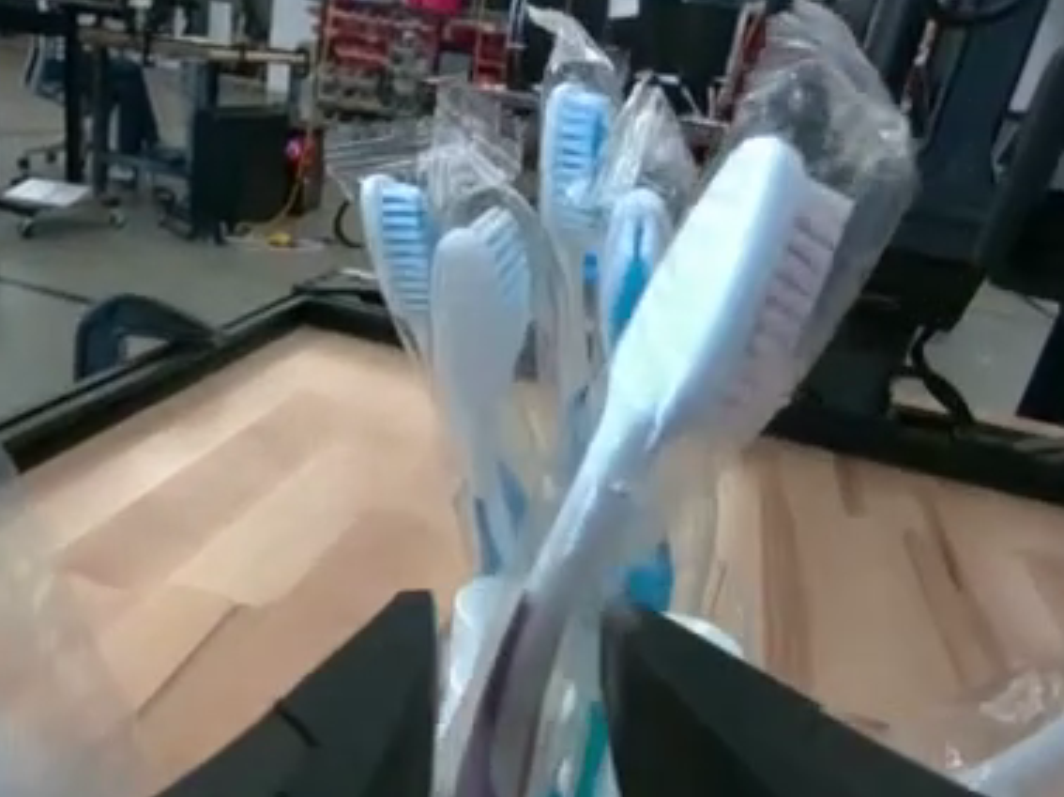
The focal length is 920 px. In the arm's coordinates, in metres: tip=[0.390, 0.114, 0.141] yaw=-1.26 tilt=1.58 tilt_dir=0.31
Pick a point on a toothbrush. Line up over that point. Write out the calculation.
Toothbrush: at (699, 367)
Going straight down, the gripper lands at: (495, 748)
Error right in the picture ≈ 0.017 m
Error up in the picture ≈ 0.013 m
Picture right, in the arm's axes = (cos(yaw), sin(yaw)) = (cos(-1.26), sin(-1.26)) = (0.306, -0.952)
Picture up, in the arm's axes = (-sin(yaw), cos(yaw)) = (0.952, 0.306)
Move = error right · picture right + error up · picture up = 0.017 · (0.306, -0.952) + 0.013 · (0.952, 0.306) = (0.018, -0.012) m
New position = tip + move = (0.390, 0.114) + (0.018, -0.012) = (0.408, 0.102) m
Distance to move = √(0.018² + (-0.012)²) = 0.022 m
Lined up to begin with (within 0.02 m)? 0.022 ≥ 0.02, so no
